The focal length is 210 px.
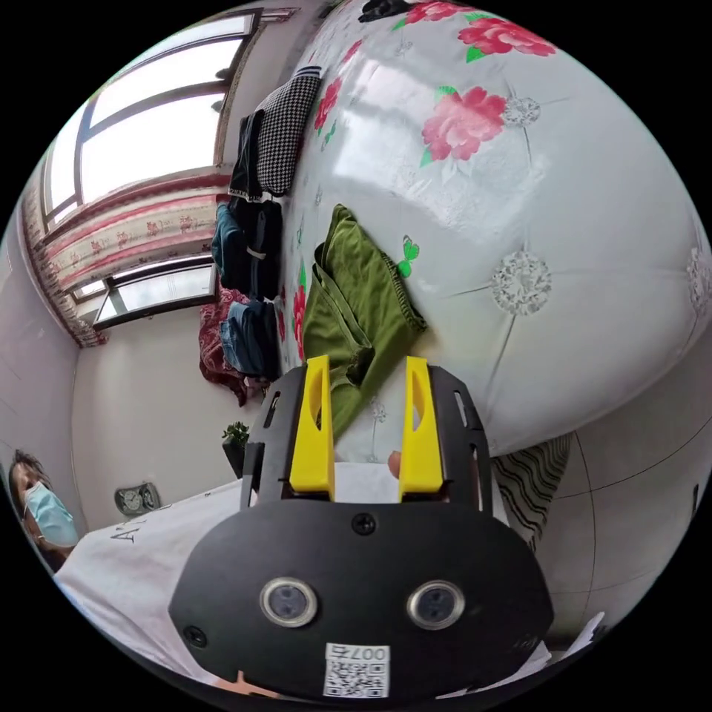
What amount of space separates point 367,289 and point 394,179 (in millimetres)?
114

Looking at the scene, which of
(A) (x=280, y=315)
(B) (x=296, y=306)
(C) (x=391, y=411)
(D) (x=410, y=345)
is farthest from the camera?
(A) (x=280, y=315)

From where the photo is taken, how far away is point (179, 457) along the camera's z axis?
1.35 m

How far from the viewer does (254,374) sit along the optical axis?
1013mm

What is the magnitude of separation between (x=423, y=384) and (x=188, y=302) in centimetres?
216.1

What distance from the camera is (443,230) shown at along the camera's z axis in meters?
0.12

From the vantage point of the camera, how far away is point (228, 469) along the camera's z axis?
58.02 inches

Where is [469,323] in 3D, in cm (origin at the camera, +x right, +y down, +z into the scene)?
(7.0, -2.6, 11.9)

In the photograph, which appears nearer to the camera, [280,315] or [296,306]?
[296,306]

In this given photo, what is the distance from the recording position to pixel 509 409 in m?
0.10

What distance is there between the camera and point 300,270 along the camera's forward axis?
0.45m

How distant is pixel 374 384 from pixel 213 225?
205.9 cm

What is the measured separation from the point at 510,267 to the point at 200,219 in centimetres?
213.3

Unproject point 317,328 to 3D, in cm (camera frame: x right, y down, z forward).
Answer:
(-6.4, -5.8, 32.6)

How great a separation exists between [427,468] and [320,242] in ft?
1.20

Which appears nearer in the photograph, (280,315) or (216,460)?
(280,315)

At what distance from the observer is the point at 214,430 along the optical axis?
158.3 cm

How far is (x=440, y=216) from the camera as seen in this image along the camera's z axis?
0.395ft

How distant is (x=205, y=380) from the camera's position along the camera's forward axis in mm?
1728

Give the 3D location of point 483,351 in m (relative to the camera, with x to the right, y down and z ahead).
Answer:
(0.076, -0.008, 0.113)

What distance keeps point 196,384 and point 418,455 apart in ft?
7.48

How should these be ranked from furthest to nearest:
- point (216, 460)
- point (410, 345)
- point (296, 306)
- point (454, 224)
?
point (216, 460), point (296, 306), point (410, 345), point (454, 224)

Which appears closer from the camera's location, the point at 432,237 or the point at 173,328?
the point at 432,237
